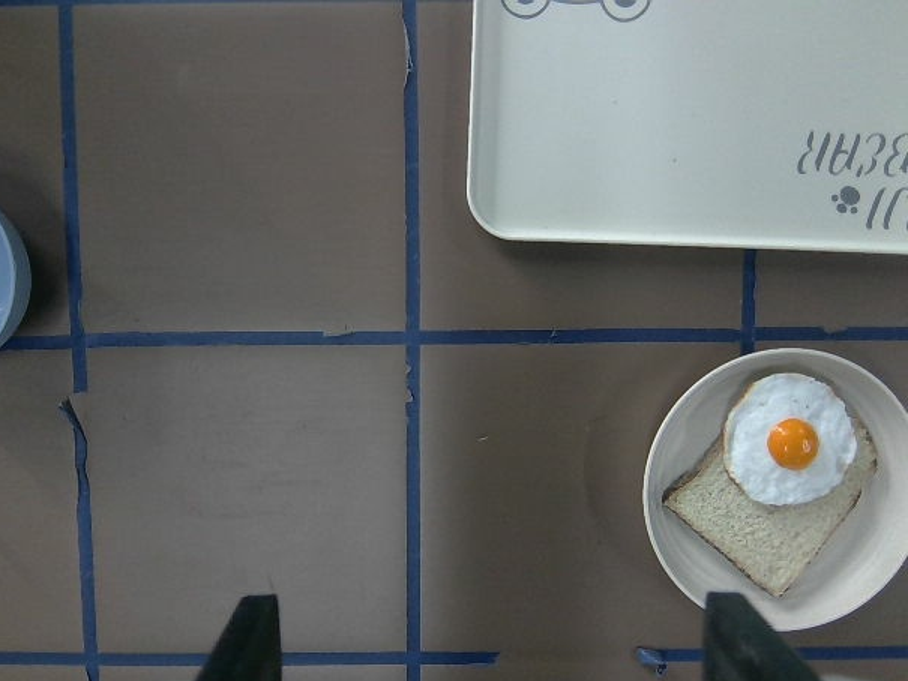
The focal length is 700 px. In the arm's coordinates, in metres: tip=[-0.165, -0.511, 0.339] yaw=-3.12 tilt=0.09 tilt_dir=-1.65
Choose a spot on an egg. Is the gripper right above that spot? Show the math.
Egg: pixel (790, 434)
Where the gripper would land: (449, 428)
Gap right in the image ≈ 0.232 m
Gap up in the image ≈ -0.004 m
Image right, in the arm's axes = (cos(yaw), sin(yaw)) = (cos(-3.12), sin(-3.12)) = (-1.000, -0.022)
Image up, in the arm's axes = (-sin(yaw), cos(yaw)) = (0.022, -1.000)
Move = gap right * image right + gap up * image up = 0.232 * (-1.000, -0.022) + (-0.004) * (0.022, -1.000) = (-0.232, -0.001) m
New position = tip + move = (-0.165, -0.511) + (-0.232, -0.001) = (-0.397, -0.512) m
Length of the move = sqrt((-0.232)^2 + (-0.001)^2) = 0.232 m
Lined up (within 0.02 m)? 0.232 >= 0.02, so no
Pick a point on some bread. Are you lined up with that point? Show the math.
Bread: pixel (769, 540)
Where the gripper would land: (449, 428)
Gap right in the image ≈ 0.224 m
Gap up in the image ≈ -0.082 m
Image right, in the arm's axes = (cos(yaw), sin(yaw)) = (cos(-3.12), sin(-3.12)) = (-1.000, -0.022)
Image up, in the arm's axes = (-sin(yaw), cos(yaw)) = (0.022, -1.000)
Move = gap right * image right + gap up * image up = 0.224 * (-1.000, -0.022) + (-0.082) * (0.022, -1.000) = (-0.226, 0.077) m
New position = tip + move = (-0.165, -0.511) + (-0.226, 0.077) = (-0.391, -0.434) m
Length of the move = sqrt((-0.226)^2 + 0.077^2) = 0.239 m
Lined up (within 0.02 m)? 0.239 >= 0.02, so no
